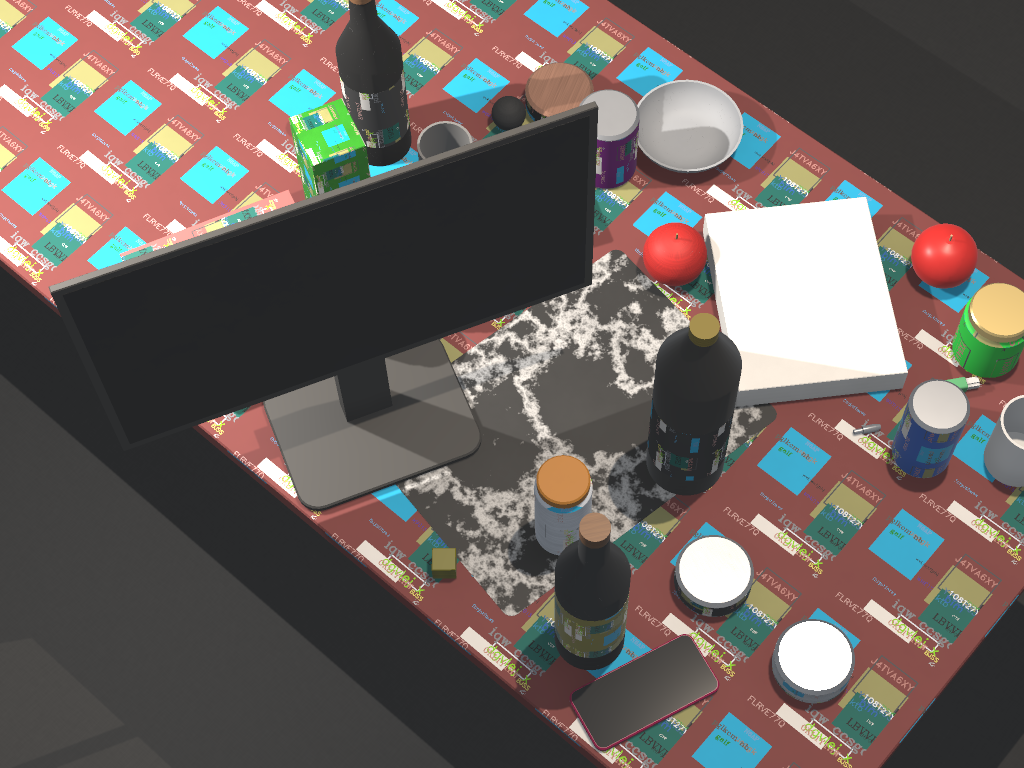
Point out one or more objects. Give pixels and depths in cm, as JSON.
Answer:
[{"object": "can", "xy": [556, 89], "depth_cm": 235.3}, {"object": "box", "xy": [804, 300], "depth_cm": 220.1}]

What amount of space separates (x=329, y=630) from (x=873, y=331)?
3.448ft

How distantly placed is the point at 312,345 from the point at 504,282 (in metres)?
0.215

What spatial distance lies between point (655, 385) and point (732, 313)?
0.257 metres

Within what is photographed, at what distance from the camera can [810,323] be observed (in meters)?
2.186

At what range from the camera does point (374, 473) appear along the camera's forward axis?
214.2 centimetres

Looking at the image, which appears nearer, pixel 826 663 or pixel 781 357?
pixel 826 663

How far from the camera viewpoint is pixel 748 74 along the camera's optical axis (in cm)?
330.7

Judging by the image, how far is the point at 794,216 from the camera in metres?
2.254

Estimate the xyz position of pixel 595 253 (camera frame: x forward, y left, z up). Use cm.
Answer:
(228.3, -10.0, 15.7)

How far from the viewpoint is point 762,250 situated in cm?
223.3

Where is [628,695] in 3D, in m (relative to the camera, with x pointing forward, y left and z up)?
(2.019, -0.124, -0.331)

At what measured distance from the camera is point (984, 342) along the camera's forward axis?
6.981ft

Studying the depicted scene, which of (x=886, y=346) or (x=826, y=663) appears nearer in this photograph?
(x=826, y=663)

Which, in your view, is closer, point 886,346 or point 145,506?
point 886,346

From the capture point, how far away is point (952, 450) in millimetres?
2092

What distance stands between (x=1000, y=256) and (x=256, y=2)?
4.409 feet

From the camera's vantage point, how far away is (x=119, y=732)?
2.781 m
